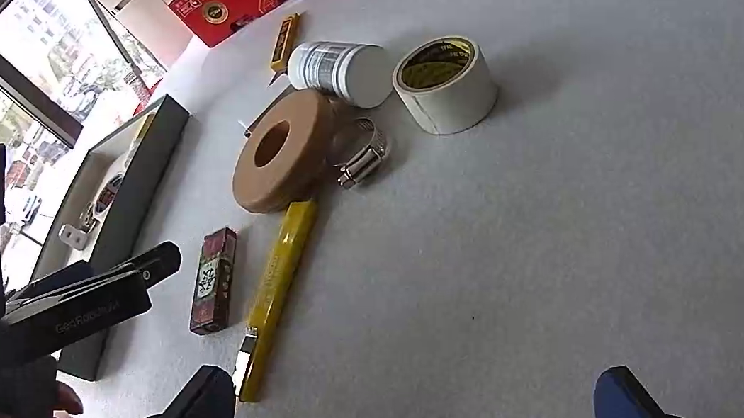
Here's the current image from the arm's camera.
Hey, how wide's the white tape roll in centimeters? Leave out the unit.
4.4
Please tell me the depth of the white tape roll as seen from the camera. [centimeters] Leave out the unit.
19.5
